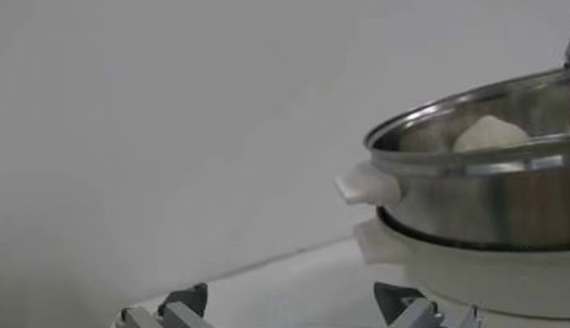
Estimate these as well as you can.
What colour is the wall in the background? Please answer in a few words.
The wall is grey.

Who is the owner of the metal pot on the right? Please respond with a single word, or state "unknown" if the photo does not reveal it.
Unknown

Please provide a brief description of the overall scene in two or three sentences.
A round metal vessel with pale handles rests on a light-coloured base at the right side of the view, and a pale, rounded item is visible inside it. The surroundings consist of a pale surface and a plain grey wall. The tips of two dark gripper fingers appear along the bottom edge.

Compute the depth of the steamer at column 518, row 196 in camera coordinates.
0.268 m

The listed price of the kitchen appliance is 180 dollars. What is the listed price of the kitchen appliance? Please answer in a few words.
180 dollars

